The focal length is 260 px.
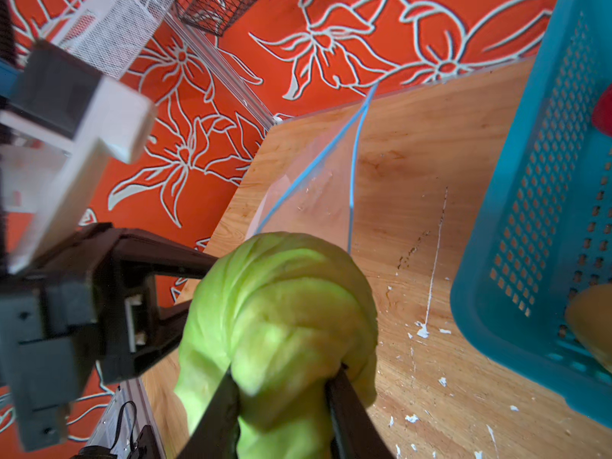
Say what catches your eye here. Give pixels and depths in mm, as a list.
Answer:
- green toy cabbage [276, 301]: 79 mm

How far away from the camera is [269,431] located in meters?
0.063

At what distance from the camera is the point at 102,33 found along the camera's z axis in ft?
1.509

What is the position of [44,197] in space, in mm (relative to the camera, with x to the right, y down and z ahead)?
(-114, -13, 102)

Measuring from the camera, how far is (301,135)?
0.643m

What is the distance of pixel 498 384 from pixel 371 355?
221mm

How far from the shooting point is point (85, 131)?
0.101 metres

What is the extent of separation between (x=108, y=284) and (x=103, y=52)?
22.96 inches

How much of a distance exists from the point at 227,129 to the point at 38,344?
73.7 cm

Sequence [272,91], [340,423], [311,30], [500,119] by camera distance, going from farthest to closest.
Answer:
[272,91]
[311,30]
[500,119]
[340,423]

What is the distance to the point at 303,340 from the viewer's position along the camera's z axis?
0.076 m

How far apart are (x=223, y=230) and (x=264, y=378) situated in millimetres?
633

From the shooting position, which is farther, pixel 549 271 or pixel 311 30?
pixel 311 30

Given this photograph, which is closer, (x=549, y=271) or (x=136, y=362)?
(x=136, y=362)

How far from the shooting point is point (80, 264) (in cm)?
10.1

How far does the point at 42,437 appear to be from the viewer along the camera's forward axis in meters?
0.095

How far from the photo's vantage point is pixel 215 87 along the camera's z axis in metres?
0.697

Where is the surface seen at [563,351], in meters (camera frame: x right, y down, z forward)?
(0.199, 0.088, 0.222)
